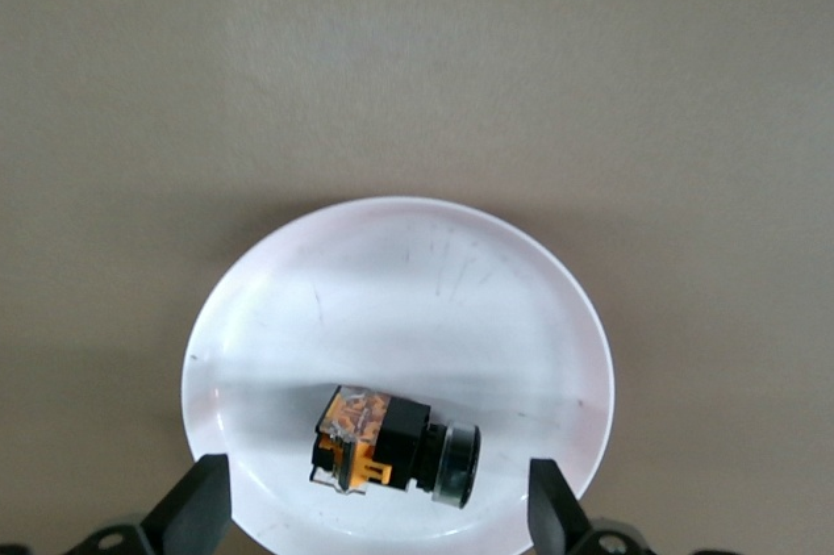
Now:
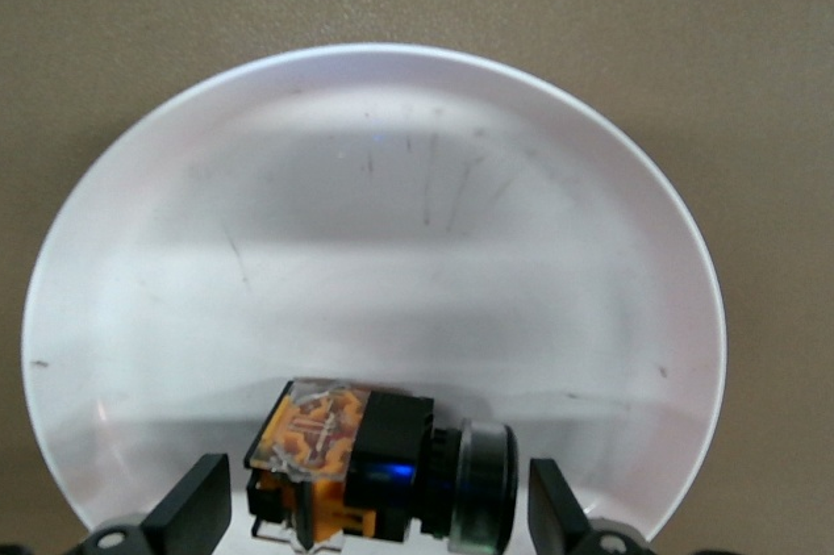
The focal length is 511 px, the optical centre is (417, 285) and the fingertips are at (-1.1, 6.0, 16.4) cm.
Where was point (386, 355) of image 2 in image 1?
[402, 375]
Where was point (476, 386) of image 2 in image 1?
[458, 400]
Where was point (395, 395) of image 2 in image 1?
[407, 400]
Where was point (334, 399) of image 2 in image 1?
[368, 399]
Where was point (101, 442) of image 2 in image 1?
[213, 413]
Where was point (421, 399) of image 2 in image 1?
[423, 405]
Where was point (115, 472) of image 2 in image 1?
[217, 434]
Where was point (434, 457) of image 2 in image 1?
[429, 438]
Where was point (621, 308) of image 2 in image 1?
[553, 359]
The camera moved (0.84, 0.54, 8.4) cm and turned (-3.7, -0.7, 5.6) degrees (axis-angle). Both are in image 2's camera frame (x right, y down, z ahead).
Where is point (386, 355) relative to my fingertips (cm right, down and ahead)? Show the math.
Same point in image 1: (402, 375)
Lens distortion: small
Without the rotation = (402, 375) rotated by (3.7, 0.7, -5.6) degrees = (416, 342)
Disparity in x = 416 - 386 = 30 px
Pixels from centre = 416 - 417 = -1 px
Depth = (focal length * move right - pixels from centre * move ahead) / disparity = (511 * 0.84 - (-1) * 8.4) / 30 = (429.24 - (-8.4)) / 30 = 437.64 / 30 = 14.6 cm
Right of the camera = (x - centre x) * depth / focal length = (386 - 417) * 14.6 / 511 = -0.9 cm
Down from the camera = (y - centre y) * depth / focal length = (355 - 285) * 14.6 / 511 = 2.0 cm
From the fingertips = (right, down, depth) - fingertips = (-0.9, 2.0, 14.6) - (-1.1, 6.0, 16.4) = (0.2, -4.0, -1.8) cm
Between the fingers? no
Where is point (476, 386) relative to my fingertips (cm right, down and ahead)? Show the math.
Same point in image 1: (458, 400)
Lens distortion: small
Without the rotation = (458, 400) rotated by (3.7, 0.7, -5.6) degrees = (473, 361)
Disparity in y = 361 - 386 = -25 px
Pixels from centre = 361 - 285 = 76 px
Depth = (focal length * move down - pixels from centre * move ahead) / disparity = (511 * 0.54 - 76 * 8.4) / (-25) = (275.94 - 638.4) / (-25) = -362.46 / (-25) = 14.5 cm
Right of the camera = (x - centre x) * depth / focal length = (476 - 417) * 14.5 / 511 = 1.7 cm
Down from the camera = (y - centre y) * depth / focal length = (386 - 285) * 14.5 / 511 = 2.9 cm
From the fingertips = (right, down, depth) - fingertips = (1.7, 2.9, 14.5) - (-1.1, 6.0, 16.4) = (2.8, -3.1, -1.9) cm
Between the fingers? no
